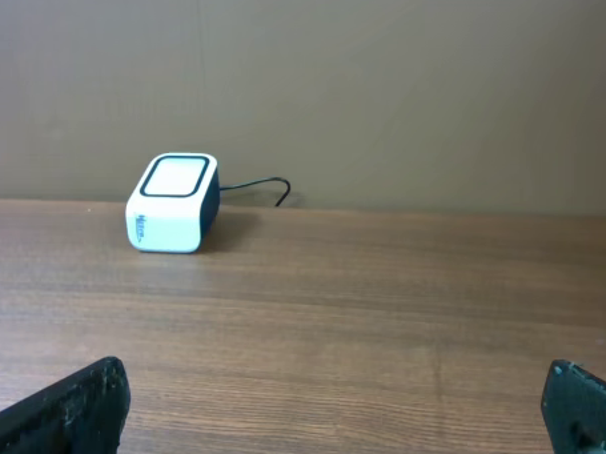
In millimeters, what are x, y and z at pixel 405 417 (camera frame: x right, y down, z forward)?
(73, 135, 303)

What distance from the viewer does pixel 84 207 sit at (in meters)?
0.661

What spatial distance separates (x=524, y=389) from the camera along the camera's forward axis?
31.9 centimetres

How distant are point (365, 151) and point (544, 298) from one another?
0.297 m

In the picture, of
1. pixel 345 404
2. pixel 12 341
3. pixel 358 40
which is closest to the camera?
pixel 345 404

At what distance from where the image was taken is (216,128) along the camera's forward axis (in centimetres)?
61.6

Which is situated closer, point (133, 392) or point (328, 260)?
point (133, 392)

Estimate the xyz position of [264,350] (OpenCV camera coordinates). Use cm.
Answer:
(-3.2, 10.5, 37.2)

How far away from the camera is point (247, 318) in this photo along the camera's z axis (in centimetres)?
41.0

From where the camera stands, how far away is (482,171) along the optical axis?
0.585 m

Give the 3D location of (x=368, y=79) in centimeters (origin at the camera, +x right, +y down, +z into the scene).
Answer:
(8.6, -19.3, 55.5)

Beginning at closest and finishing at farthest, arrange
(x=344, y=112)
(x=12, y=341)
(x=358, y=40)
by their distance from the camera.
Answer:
(x=12, y=341) → (x=358, y=40) → (x=344, y=112)

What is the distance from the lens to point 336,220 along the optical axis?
23.41 inches

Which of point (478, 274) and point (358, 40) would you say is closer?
point (478, 274)

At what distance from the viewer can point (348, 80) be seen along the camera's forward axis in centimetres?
56.0

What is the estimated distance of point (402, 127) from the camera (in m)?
0.576

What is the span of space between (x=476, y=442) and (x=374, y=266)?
0.229m

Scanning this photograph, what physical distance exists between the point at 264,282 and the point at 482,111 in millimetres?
360

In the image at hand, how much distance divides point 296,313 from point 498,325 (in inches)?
7.45

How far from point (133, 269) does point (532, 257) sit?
45.9 cm

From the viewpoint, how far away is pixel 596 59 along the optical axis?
50.3cm

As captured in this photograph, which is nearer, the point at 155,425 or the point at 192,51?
the point at 155,425

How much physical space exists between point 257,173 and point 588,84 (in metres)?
0.455
